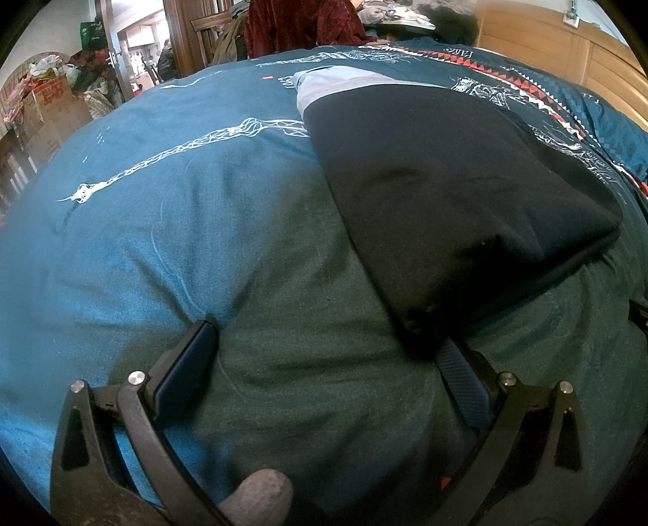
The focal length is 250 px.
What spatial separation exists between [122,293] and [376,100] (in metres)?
0.210

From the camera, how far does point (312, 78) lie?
26.0cm

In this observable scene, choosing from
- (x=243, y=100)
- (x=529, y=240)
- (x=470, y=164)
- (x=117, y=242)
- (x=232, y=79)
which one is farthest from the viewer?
(x=232, y=79)

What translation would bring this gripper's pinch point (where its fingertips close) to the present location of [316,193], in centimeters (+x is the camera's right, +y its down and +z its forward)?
(-0.1, -7.2, 0.8)

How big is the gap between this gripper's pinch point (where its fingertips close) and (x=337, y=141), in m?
0.108

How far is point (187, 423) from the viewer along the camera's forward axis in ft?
0.221

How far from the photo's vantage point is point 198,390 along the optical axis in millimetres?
77

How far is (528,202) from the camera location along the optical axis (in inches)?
3.09

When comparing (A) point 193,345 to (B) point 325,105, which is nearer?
(A) point 193,345

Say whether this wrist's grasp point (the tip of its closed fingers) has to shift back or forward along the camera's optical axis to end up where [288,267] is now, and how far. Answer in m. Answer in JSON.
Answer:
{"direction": "back", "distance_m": 0.022}

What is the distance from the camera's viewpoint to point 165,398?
0.189ft

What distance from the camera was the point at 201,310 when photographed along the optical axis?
96 mm

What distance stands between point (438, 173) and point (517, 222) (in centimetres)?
4.0

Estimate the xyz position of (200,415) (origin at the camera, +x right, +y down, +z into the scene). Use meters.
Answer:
(-0.043, 0.057, 0.070)

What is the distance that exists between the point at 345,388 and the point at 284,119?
235 mm

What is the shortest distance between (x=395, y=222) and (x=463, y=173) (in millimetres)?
41

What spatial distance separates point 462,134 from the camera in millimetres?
119

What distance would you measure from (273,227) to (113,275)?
98mm

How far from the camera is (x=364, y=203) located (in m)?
0.109

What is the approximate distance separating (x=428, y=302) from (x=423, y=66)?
0.616 m

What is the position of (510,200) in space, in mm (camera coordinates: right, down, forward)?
(80, -24, 79)

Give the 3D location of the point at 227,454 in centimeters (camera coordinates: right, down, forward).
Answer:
(-3.1, 6.7, 6.1)

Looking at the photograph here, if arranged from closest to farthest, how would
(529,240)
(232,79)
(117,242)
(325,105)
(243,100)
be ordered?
(529,240), (117,242), (325,105), (243,100), (232,79)

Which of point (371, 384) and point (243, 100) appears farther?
point (243, 100)

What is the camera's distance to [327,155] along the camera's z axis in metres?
0.142

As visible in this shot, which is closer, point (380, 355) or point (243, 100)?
point (380, 355)

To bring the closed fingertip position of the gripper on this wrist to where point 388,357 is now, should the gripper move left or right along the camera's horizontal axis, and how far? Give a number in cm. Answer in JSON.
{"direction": "right", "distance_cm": 2.6}
